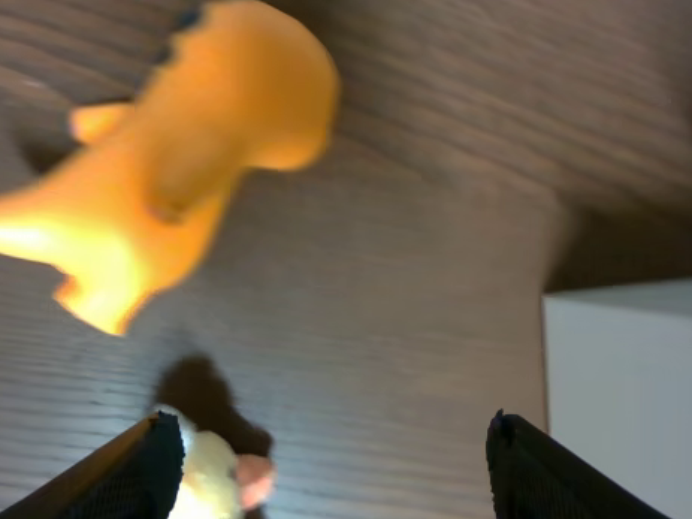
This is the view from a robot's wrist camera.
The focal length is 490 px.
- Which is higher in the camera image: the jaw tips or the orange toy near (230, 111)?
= The orange toy near (230, 111)
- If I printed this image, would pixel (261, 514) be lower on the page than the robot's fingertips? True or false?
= True
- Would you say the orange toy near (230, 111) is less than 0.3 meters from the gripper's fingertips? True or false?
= True
